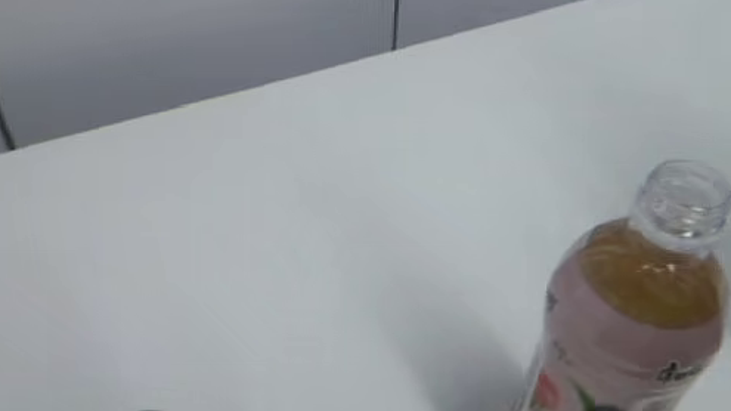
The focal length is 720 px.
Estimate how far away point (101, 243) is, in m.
0.47
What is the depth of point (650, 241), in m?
0.24
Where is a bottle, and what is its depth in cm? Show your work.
Position in the image: (635, 294)
Endpoints: (547, 289), (681, 394)
Size in the image = sqrt((681 - 547)^2 + (394 - 289)^2) = 170 px
Real size ≈ 5.8 cm
Distance = focal length * real size / size in the image = 720 * 5.8 / 170 = 24.6 cm
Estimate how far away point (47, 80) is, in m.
0.61
